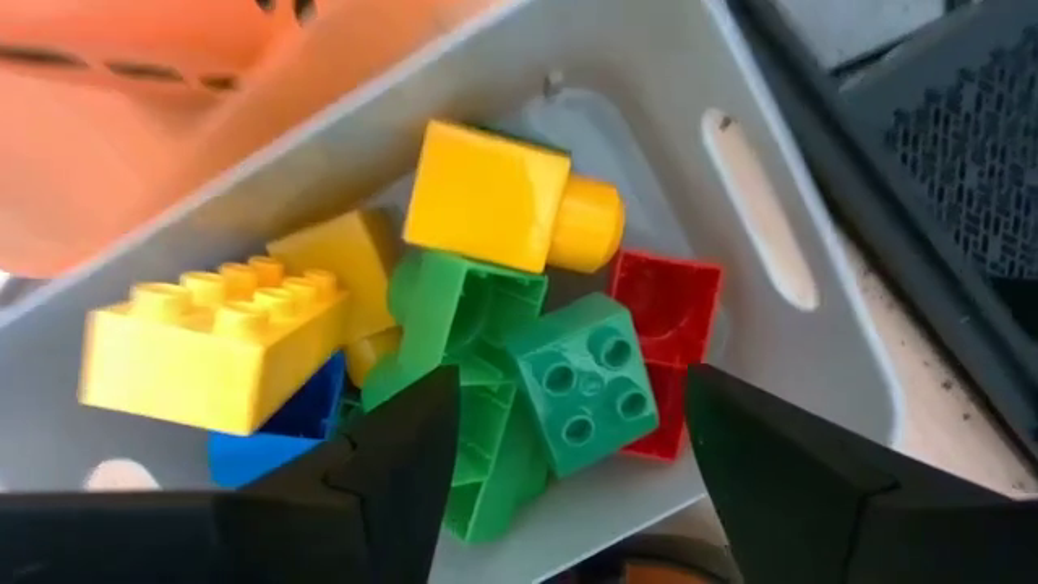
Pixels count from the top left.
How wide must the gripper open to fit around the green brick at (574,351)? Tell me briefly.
3.1 centimeters
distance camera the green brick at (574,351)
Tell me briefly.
It's 13.3 centimeters away.
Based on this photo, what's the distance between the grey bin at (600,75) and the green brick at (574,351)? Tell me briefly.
Close to 8.9 centimeters.
